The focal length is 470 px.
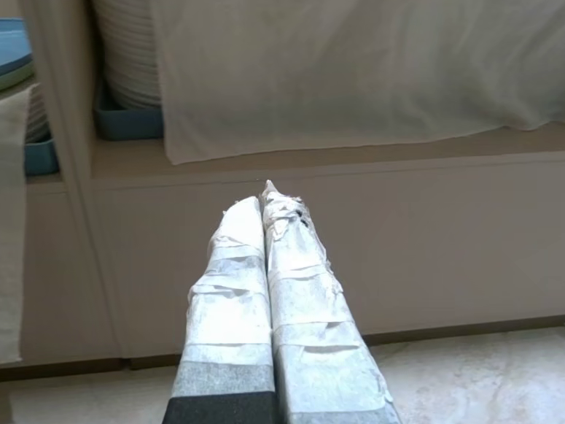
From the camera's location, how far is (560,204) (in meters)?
0.714

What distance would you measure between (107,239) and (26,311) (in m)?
0.190

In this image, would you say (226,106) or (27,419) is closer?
(226,106)

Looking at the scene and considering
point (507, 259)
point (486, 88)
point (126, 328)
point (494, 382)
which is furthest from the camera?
point (494, 382)

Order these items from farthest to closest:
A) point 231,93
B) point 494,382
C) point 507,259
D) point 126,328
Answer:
point 494,382 → point 507,259 → point 126,328 → point 231,93

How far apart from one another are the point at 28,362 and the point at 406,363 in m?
0.638

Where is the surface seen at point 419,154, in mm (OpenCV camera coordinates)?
(168, -71, 612)

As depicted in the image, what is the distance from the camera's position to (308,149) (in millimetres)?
601

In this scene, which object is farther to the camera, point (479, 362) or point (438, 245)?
point (479, 362)

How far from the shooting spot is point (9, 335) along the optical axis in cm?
57.6

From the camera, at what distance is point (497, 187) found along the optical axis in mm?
663

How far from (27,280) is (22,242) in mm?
88

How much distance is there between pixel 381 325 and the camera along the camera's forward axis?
80.9 centimetres

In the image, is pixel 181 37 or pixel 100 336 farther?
pixel 100 336

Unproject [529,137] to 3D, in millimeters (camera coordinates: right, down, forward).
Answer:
(324, -97, 667)

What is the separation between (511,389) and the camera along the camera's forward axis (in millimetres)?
822

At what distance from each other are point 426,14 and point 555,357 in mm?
662

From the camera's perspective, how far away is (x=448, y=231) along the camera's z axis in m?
0.697

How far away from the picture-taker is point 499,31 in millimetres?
616

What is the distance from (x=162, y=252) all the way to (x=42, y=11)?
0.316 metres

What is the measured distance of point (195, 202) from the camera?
1.873 feet

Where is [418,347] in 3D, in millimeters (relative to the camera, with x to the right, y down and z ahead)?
(239, 243, 855)

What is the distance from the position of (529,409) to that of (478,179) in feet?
1.381
